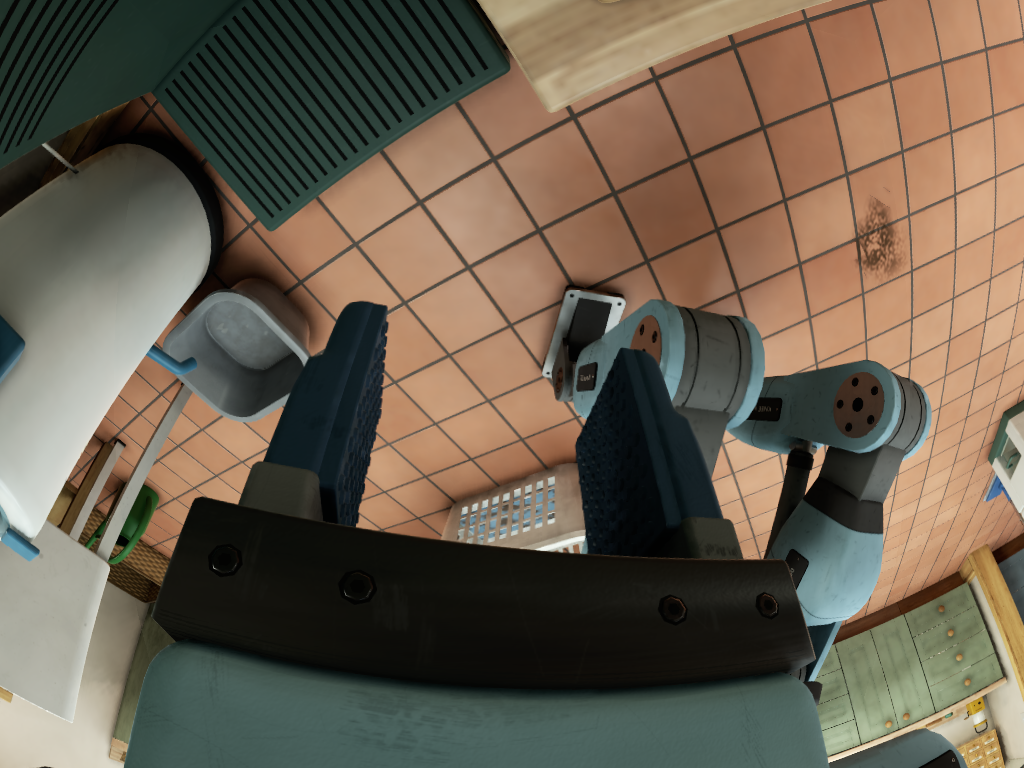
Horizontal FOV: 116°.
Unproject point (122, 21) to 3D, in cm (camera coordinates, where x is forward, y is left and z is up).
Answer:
(29.7, 37.8, 35.2)

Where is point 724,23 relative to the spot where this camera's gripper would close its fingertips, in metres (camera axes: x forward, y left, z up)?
(0.144, -0.156, 0.256)

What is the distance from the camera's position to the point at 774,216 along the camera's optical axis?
85.5 centimetres

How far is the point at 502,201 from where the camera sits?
848 millimetres

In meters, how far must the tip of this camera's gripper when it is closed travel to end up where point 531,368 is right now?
0.979

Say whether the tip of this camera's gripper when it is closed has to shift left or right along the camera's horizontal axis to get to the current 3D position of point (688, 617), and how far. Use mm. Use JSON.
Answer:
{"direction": "right", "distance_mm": 30}

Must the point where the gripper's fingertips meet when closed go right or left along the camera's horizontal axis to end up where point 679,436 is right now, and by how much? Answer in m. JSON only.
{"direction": "right", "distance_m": 0.040}

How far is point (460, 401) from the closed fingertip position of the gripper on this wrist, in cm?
104.8

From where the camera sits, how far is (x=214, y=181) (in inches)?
30.84

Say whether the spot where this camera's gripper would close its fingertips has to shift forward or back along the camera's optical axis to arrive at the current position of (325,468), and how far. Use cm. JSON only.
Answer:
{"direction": "back", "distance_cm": 5.3}

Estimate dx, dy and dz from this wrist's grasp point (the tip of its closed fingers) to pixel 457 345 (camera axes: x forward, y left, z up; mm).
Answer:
(931, 110, 81)

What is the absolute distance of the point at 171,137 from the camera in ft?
2.338

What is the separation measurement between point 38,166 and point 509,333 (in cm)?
98.9

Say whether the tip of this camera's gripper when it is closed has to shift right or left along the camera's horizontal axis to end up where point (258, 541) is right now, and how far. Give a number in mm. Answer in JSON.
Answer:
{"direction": "left", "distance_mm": 28}

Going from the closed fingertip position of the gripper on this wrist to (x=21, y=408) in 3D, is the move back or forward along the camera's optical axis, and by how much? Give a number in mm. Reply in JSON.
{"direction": "forward", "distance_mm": 246}

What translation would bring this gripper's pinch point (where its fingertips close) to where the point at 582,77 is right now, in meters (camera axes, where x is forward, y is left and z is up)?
(0.179, -0.055, 0.215)

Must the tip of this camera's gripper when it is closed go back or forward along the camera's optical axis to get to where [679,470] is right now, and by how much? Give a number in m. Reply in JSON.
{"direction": "back", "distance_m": 0.037}

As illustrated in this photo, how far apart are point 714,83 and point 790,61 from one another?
0.503ft

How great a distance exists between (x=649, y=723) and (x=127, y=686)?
9.085 ft

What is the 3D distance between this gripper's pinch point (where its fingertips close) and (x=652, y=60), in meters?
0.303
